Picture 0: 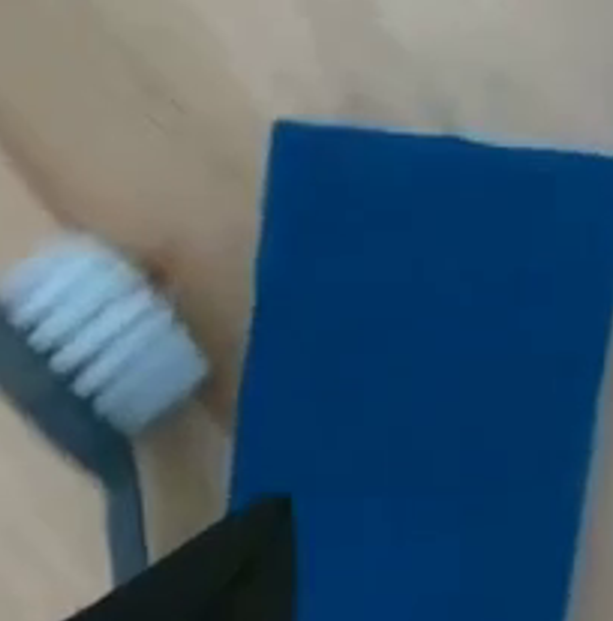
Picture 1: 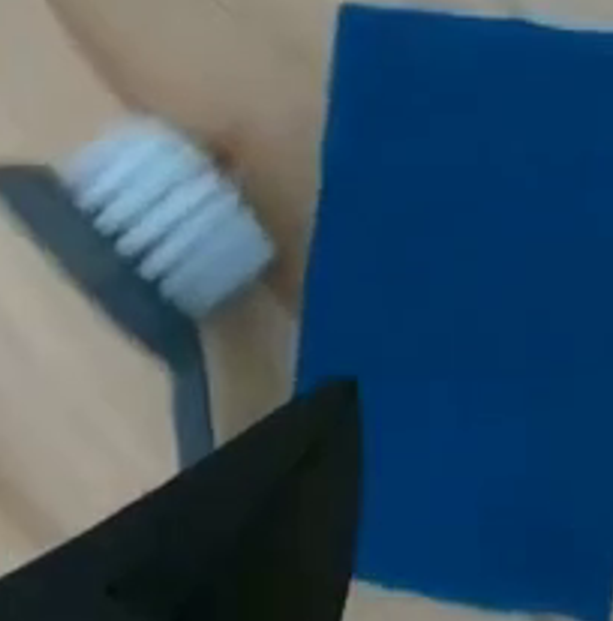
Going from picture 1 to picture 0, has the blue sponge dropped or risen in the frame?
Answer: Dropped
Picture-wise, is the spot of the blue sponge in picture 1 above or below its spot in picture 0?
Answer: Above
